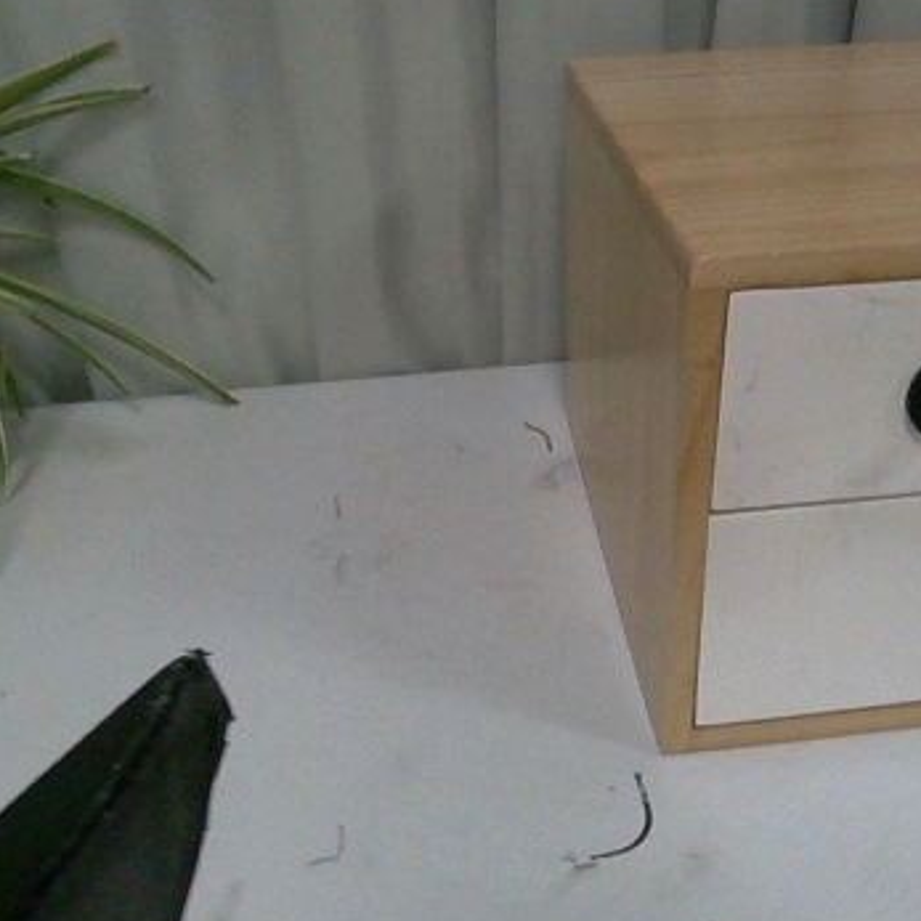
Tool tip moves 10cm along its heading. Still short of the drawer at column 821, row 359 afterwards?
yes

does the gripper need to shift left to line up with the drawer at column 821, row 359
no

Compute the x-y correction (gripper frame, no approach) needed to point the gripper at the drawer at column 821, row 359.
right by 8.6cm; down by 7.6cm

